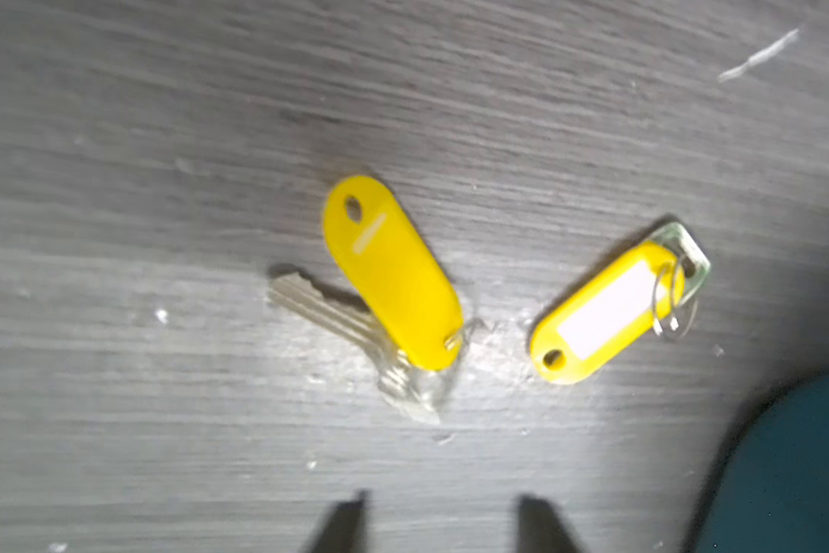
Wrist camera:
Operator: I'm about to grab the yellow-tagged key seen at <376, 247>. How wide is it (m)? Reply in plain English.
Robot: A gripper closing on the yellow-tagged key seen at <376, 247> needs an opening of about 0.020 m.
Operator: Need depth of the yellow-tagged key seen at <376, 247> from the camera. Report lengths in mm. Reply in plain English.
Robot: The yellow-tagged key seen at <376, 247> has a depth from the camera of 121 mm.
